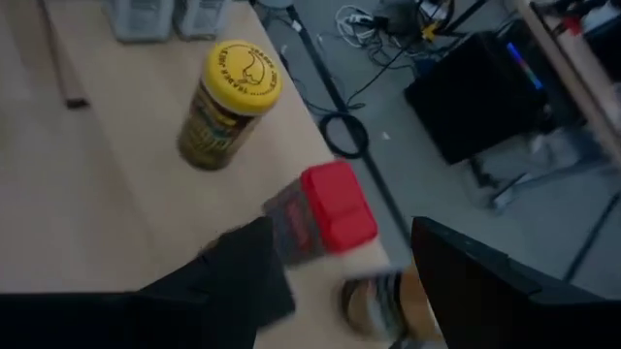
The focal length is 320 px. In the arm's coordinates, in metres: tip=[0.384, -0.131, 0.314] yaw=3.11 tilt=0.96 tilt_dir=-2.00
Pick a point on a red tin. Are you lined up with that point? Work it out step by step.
Red tin: at (325, 209)
Where the gripper would land if lowered vertically: (185, 310)
Offset right in the picture ≈ 0.046 m
Offset up in the picture ≈ 0.048 m
Picture right, in the arm's axes = (cos(yaw), sin(yaw)) = (cos(3.11), sin(3.11)) = (-1.000, 0.032)
Picture up, in the arm's axes = (-sin(yaw), cos(yaw)) = (-0.032, -1.000)
Move = offset right × picture right + offset up × picture up = 0.046 × (-1.000, 0.032) + 0.048 × (-0.032, -1.000) = (-0.048, -0.047) m
New position = tip + move = (0.384, -0.131) + (-0.048, -0.047) = (0.336, -0.178) m
Length of the move = √((-0.048)² + (-0.047)²) = 0.067 m
Lined up (within 0.02 m)? 0.067 ≥ 0.02, so no
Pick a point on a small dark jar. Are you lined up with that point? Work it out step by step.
Small dark jar: at (374, 302)
Where the gripper would land if lowered vertically: (185, 310)
Offset right in the picture ≈ 0.104 m
Offset up in the picture ≈ -0.006 m, ignoring height (the point only appears above the landing spot because of the viewpoint)
Picture right, in the arm's axes = (cos(yaw), sin(yaw)) = (cos(3.11), sin(3.11)) = (-1.000, 0.032)
Picture up, in the arm's axes = (-sin(yaw), cos(yaw)) = (-0.032, -1.000)
Move = offset right × picture right + offset up × picture up = 0.104 × (-1.000, 0.032) + (-0.006) × (-0.032, -1.000) = (-0.104, 0.009) m
New position = tip + move = (0.384, -0.131) + (-0.104, 0.009) = (0.280, -0.122) m
Length of the move = √((-0.104)² + 0.009²) = 0.104 m
Lined up (within 0.02 m)? 0.104 ≥ 0.02, so no
